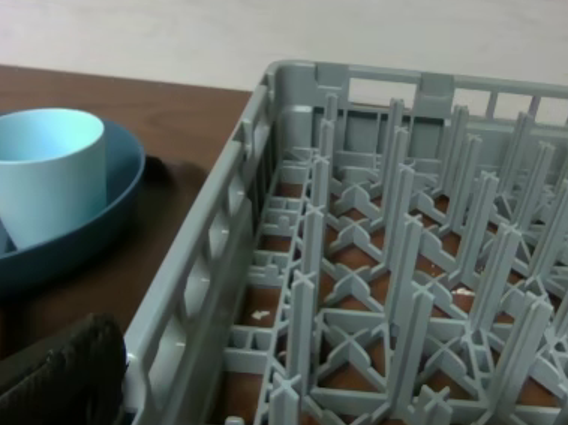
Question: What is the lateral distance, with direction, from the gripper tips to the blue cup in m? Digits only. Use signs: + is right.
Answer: -0.211

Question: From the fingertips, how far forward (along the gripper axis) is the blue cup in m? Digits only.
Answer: 0.227

